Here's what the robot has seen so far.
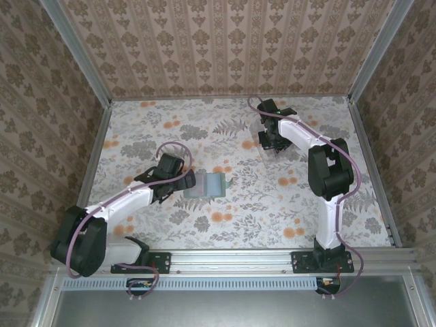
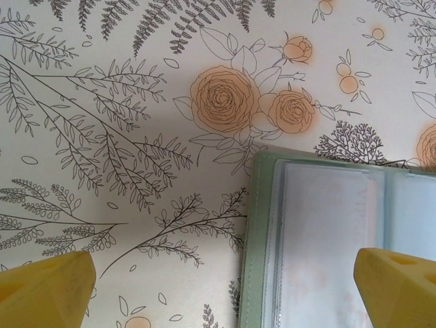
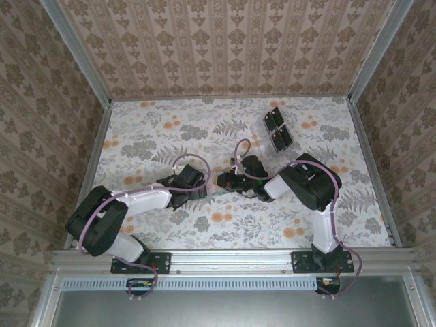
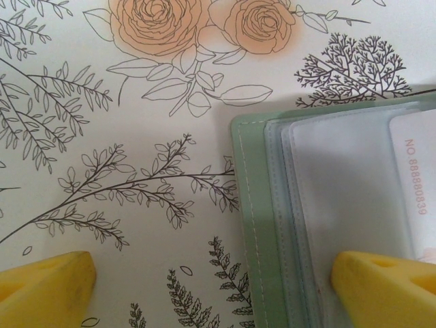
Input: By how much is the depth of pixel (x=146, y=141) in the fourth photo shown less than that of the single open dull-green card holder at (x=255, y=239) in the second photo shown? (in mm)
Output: 46 mm
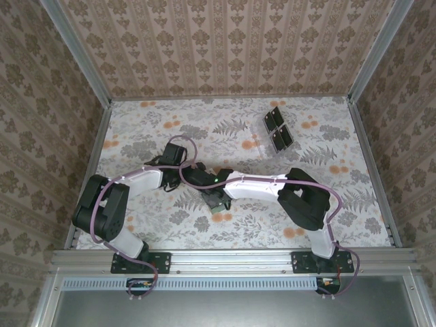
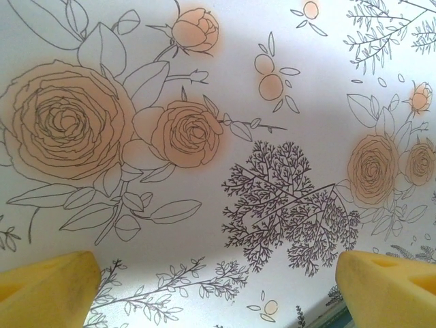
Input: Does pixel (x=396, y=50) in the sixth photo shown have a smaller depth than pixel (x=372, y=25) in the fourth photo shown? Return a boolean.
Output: false
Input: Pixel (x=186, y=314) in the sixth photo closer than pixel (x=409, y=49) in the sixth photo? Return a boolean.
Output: true
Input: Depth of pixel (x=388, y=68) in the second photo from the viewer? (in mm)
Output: around 171 mm
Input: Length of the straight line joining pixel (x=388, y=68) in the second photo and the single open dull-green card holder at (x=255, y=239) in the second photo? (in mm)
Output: around 140 mm
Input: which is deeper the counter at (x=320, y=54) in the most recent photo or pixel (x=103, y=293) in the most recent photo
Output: the counter at (x=320, y=54) in the most recent photo
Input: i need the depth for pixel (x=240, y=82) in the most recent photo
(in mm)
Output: around 111 mm
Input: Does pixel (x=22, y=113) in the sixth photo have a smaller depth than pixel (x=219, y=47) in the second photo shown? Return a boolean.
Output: true
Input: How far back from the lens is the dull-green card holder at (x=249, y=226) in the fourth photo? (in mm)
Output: around 96 mm
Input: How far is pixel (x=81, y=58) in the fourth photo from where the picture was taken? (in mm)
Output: around 102 mm
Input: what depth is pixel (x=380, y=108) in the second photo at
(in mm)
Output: around 168 mm
